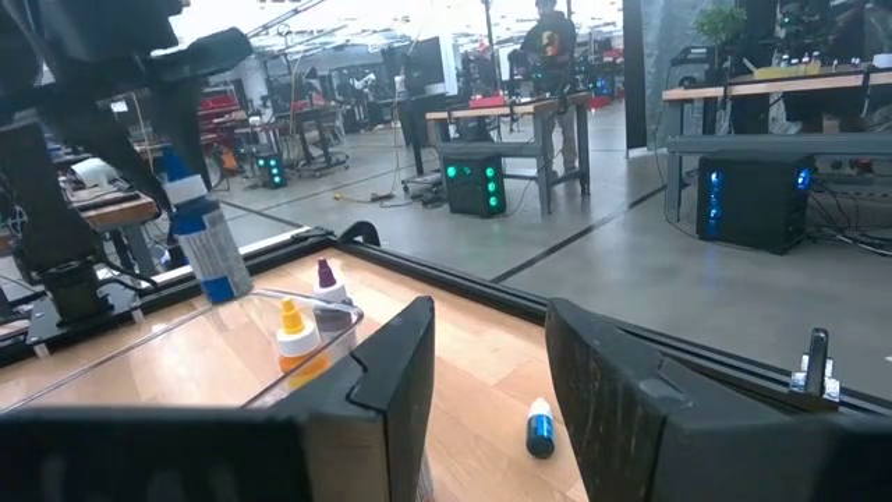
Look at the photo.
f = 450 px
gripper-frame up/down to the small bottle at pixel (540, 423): 16.8 centimeters down
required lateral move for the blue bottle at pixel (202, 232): left
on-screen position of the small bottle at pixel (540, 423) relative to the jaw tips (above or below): below
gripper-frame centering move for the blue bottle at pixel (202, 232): 18.8 centimeters left; 4.8 centimeters down
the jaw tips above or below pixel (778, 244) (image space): below
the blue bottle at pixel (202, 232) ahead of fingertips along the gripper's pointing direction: 21.4 centimeters
